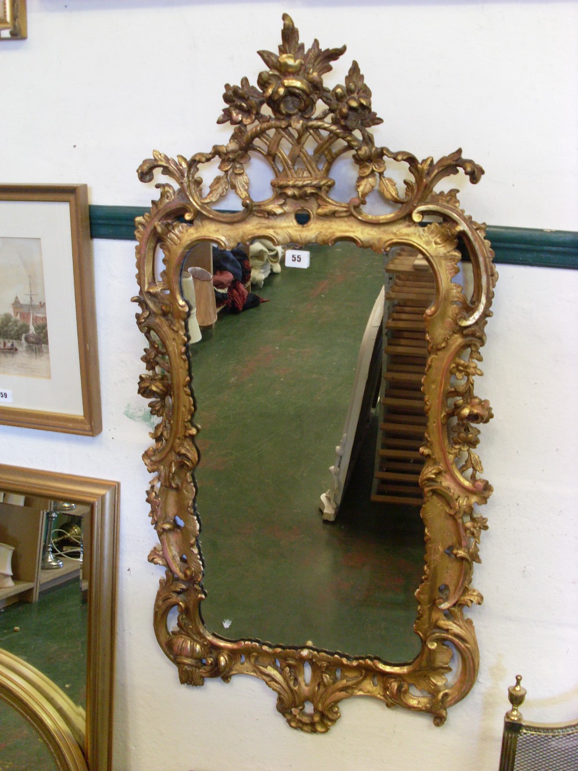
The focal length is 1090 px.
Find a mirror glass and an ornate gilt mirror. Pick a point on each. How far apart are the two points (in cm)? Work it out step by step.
Mirror glass: at (298, 439), depth ≈ 196.2 cm
Ornate gilt mirror: at (312, 377), depth ≈ 191.4 cm
Difference in the image plane ≈ 11.3 cm
Depth difference = 196.2 - 191.4 = 4.8 cm
Total distance = √(difference in the image plane² + depth difference²) = √(11.3² + 4.8²) = 12.3 cm
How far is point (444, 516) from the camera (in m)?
1.89
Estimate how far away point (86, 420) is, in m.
2.08
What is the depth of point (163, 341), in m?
1.94
